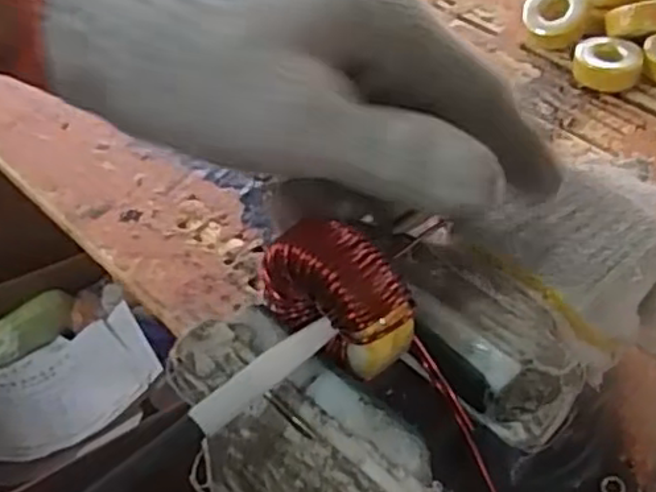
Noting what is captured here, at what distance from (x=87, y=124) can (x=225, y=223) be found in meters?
0.148

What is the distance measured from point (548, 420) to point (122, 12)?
17.1 cm

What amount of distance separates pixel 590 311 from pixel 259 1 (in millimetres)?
150

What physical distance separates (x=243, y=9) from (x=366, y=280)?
0.276 ft

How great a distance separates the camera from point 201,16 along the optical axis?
0.233 metres

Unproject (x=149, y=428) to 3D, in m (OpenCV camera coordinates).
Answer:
(-0.210, 0.222, 0.965)

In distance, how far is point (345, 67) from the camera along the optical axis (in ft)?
0.798

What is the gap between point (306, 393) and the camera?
0.237 m

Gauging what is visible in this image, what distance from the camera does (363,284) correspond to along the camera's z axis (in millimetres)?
226

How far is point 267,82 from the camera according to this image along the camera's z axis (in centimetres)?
23.0

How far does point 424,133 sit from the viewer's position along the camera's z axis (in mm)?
238

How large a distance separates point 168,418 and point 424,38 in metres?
0.801

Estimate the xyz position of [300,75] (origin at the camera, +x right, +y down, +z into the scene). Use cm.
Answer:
(-0.7, -4.8, 23.1)

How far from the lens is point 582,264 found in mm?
278

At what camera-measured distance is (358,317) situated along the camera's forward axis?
0.222 m

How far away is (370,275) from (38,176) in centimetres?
37.4

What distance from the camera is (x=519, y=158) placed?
0.279 metres

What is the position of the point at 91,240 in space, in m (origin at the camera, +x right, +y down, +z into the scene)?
(-0.137, -0.001, 0.493)
